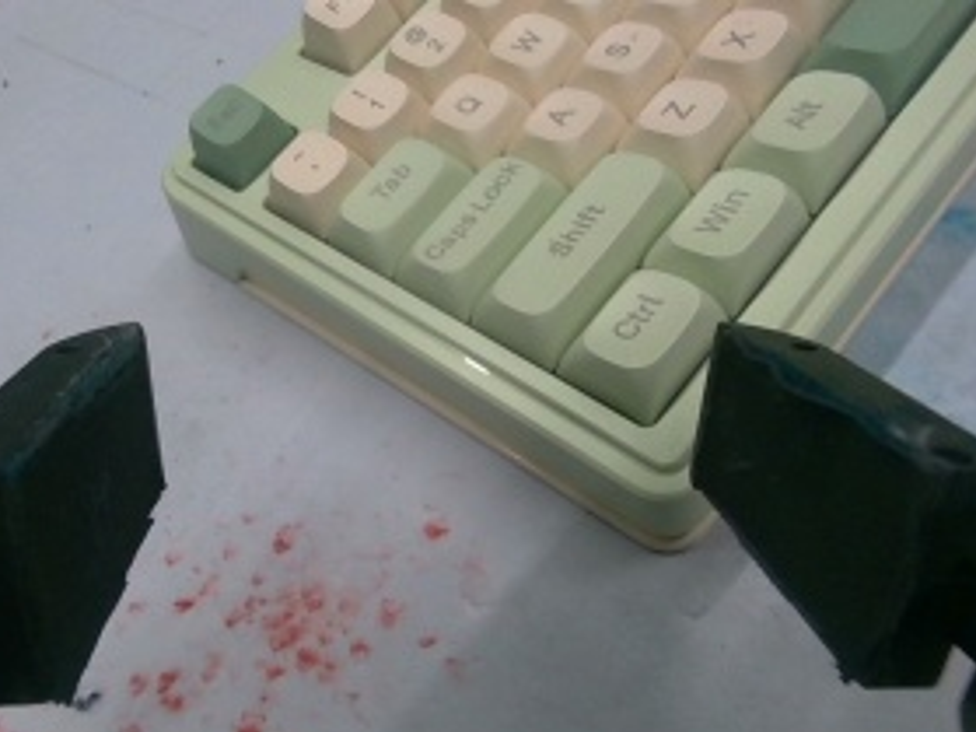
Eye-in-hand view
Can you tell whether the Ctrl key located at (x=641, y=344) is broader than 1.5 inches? No
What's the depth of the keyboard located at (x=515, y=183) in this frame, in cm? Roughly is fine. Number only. 14
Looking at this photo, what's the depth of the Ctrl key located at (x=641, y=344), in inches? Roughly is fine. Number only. 5
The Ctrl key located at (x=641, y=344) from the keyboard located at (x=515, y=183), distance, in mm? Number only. 41
